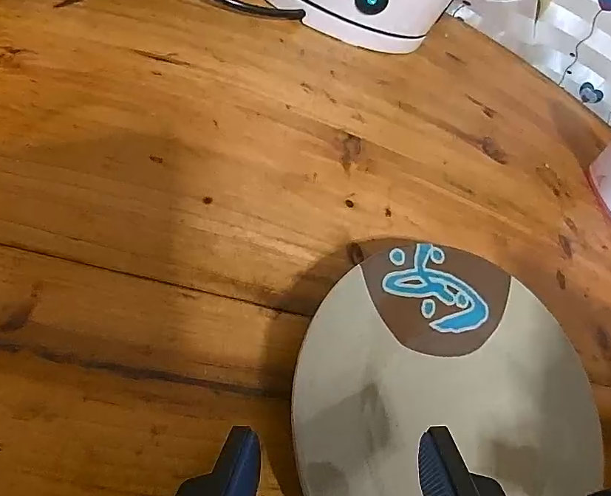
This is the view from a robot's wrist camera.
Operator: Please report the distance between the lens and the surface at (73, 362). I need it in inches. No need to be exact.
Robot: 5 in.
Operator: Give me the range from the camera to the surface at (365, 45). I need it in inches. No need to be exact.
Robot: 11 in.
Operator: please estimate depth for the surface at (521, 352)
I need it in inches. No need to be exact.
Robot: 7 in.
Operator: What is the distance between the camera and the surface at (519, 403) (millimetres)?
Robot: 160 mm.
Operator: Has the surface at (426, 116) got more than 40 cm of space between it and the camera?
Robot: No.
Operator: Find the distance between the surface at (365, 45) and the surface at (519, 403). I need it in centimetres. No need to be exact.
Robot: 24 cm.
